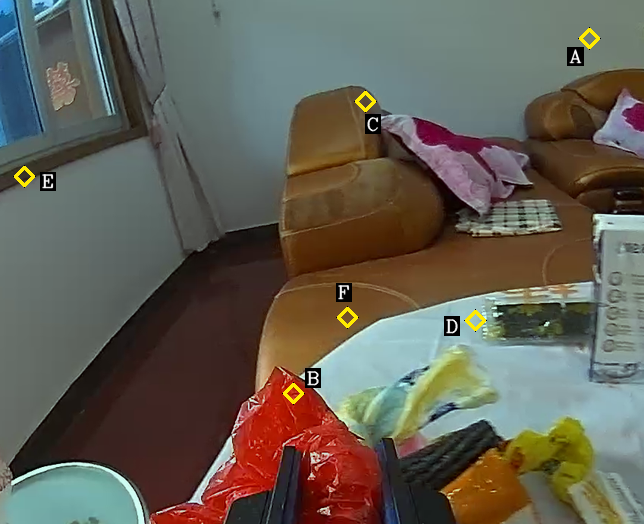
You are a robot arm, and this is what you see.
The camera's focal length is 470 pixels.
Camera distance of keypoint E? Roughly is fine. 5 ft
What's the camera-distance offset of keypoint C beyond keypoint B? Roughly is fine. 5 ft
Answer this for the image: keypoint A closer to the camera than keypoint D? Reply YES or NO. NO
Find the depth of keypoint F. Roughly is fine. 3 ft
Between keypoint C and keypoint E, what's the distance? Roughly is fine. 4 ft
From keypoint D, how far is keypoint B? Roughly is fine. 1 ft
